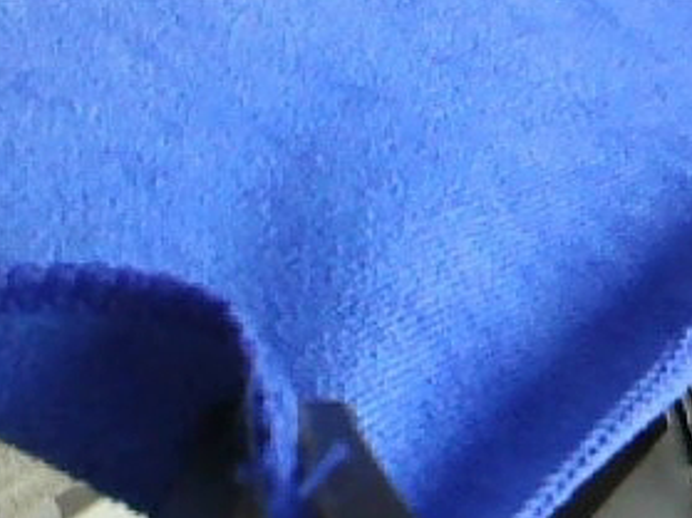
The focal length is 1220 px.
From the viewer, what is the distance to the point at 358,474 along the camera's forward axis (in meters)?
0.102

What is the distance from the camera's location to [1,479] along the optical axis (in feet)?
3.946

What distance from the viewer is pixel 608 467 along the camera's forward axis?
0.504m

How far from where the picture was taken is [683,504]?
0.521 metres
